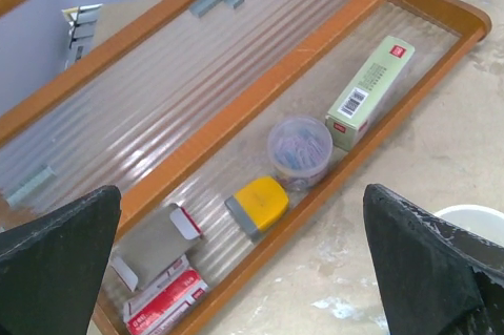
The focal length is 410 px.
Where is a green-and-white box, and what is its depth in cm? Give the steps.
Position in the image: (370, 92)
Edge pixels: (352, 79), (381, 101)
Apparent span = sqrt((381 - 352)**2 + (101 - 79)**2) = 36 px
True span ~ 3.6 cm
Distance from the camera = focal length * true span / apparent span = 410 * 3.6 / 36 = 41.0 cm
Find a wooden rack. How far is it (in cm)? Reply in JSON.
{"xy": [342, 22], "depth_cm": 30.7}
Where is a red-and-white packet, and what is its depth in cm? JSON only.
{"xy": [165, 300], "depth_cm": 33.4}
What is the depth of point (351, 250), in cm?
37.4
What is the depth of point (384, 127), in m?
0.403
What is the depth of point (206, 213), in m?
0.409
